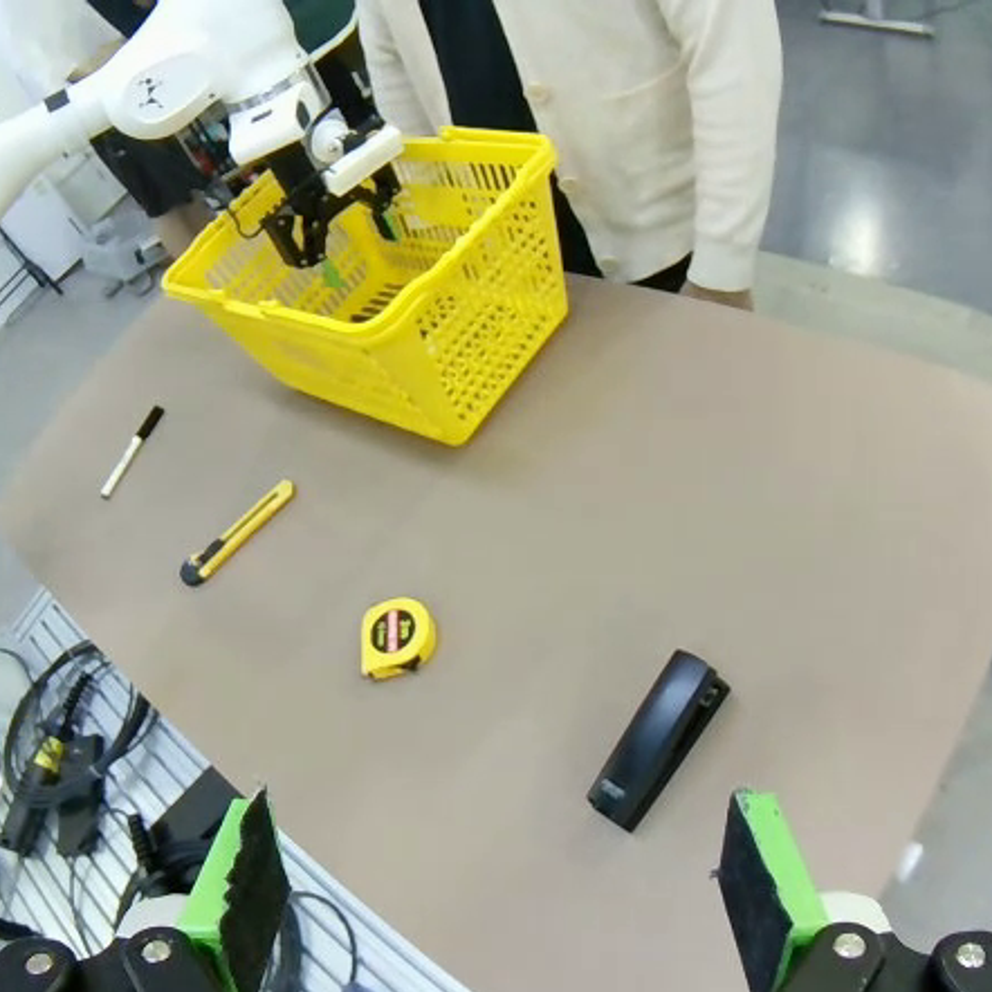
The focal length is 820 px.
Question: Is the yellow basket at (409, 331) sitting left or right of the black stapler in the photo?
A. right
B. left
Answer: B

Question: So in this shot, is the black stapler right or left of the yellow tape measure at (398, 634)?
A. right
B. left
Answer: A

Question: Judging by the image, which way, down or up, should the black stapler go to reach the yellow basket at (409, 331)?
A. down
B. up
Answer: B

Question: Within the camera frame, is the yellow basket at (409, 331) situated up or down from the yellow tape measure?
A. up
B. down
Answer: A

